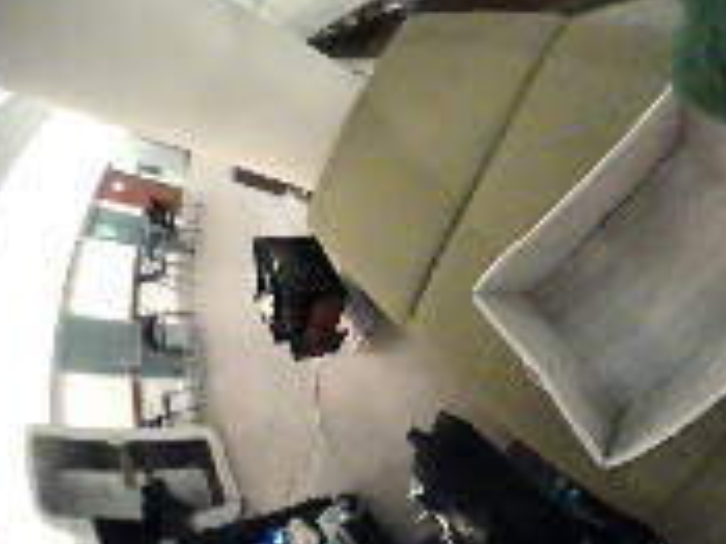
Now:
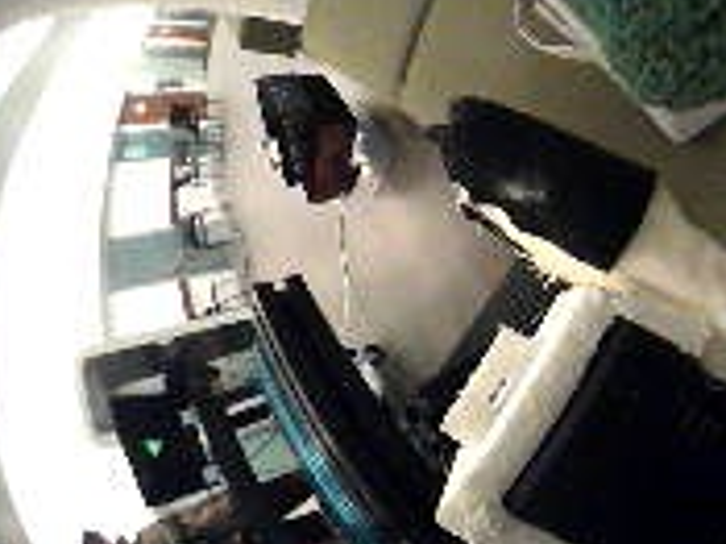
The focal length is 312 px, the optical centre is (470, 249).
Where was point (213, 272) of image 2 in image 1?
[167, 379]
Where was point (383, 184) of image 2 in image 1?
[364, 344]
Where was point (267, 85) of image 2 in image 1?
[265, 247]
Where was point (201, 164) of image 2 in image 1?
[168, 262]
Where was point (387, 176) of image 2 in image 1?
[369, 337]
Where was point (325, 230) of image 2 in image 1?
[299, 373]
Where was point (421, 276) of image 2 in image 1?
[399, 435]
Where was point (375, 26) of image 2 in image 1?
[387, 253]
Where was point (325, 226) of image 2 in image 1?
[299, 369]
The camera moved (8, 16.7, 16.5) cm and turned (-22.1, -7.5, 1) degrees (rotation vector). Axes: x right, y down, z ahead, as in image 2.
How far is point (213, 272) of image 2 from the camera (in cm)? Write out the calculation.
In image 1: (167, 379)
Lens distortion: too large to triangulate
Depth ≈ 385.6 cm
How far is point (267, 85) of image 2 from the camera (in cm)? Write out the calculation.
In image 1: (265, 247)
Lens distortion: too large to triangulate
Depth ≈ 88.4 cm
